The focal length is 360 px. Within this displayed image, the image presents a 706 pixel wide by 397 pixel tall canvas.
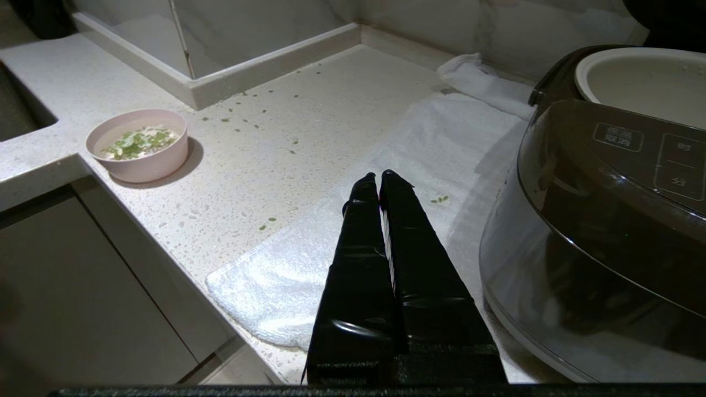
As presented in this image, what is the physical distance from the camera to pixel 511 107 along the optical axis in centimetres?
55.9

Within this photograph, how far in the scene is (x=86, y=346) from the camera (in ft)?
2.255

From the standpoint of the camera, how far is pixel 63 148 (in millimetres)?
505

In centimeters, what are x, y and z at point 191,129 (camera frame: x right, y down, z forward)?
(-25.0, -11.2, 55.0)

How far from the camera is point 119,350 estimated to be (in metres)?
0.754

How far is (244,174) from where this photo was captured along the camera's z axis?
47.9 cm

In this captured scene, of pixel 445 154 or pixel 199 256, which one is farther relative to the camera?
pixel 445 154

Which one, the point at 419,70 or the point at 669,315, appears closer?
the point at 669,315

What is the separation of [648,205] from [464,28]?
0.583 meters

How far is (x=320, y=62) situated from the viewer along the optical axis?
73.3 cm

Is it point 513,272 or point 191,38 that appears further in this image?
point 191,38

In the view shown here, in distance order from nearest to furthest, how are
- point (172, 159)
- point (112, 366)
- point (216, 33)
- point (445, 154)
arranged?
point (172, 159) → point (445, 154) → point (216, 33) → point (112, 366)

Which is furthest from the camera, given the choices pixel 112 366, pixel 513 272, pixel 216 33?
pixel 112 366

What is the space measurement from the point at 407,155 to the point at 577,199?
321mm

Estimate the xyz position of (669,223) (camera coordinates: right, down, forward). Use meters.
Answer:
(0.148, 0.010, 0.167)

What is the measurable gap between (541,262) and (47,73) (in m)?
0.870

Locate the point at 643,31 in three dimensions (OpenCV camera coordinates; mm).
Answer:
(394, -232, 484)

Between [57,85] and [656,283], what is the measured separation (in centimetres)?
85.4

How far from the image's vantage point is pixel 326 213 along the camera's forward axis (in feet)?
1.371

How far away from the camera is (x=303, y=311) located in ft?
1.083

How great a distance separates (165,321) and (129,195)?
48.9 cm

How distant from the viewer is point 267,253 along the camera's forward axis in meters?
0.378

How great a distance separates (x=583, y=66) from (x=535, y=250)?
8.81 inches
